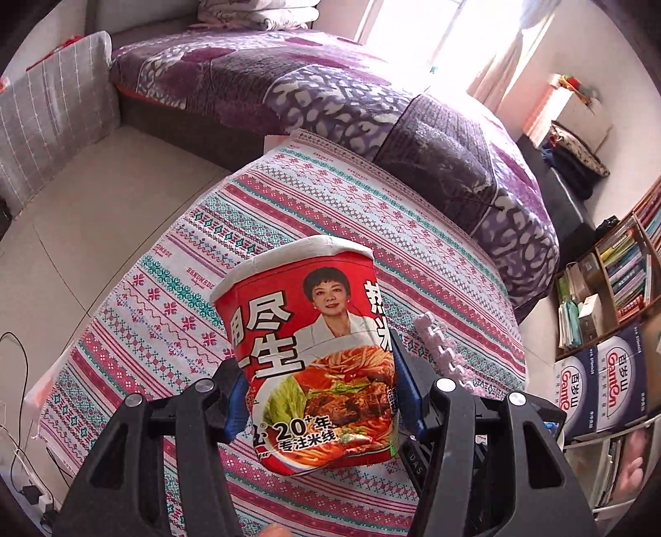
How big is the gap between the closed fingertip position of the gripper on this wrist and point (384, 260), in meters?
0.235

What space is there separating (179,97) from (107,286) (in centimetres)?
55.8

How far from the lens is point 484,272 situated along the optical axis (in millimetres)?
411

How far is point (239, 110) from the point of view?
0.500 metres

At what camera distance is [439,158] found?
17.21 inches

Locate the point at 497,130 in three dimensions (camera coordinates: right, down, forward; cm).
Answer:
(77.4, -64.6, 81.7)

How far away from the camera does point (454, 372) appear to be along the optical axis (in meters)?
0.275

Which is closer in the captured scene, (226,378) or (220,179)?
(226,378)

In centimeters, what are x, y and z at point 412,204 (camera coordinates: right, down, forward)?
(15.8, -12.6, 43.3)

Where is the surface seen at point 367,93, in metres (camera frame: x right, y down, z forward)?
(0.097, -0.419, 0.480)

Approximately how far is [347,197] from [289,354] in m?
0.342

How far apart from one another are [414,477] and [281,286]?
177mm

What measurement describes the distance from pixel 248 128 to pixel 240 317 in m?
0.595

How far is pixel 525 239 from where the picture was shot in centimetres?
44.1

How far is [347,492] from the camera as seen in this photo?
0.192m

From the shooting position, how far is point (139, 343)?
210 millimetres

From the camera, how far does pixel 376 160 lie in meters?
0.476

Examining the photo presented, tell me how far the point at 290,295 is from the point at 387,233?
0.306 m

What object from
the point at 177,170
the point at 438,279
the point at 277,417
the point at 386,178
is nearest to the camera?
the point at 277,417

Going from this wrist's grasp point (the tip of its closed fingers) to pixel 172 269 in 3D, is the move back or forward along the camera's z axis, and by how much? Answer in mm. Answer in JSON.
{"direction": "forward", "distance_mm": 128}

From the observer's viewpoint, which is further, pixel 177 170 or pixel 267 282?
pixel 177 170

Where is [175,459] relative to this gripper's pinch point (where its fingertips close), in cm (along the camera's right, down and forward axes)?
(-14.6, 14.6, 3.4)

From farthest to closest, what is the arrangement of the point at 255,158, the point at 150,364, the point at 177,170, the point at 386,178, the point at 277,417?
the point at 177,170 → the point at 255,158 → the point at 386,178 → the point at 150,364 → the point at 277,417

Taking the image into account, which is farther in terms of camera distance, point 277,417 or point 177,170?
point 177,170

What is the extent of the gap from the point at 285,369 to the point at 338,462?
3.7cm

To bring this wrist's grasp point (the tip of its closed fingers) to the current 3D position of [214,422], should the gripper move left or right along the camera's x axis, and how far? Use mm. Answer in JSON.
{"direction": "left", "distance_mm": 34}

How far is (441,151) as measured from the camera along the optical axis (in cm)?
43.7
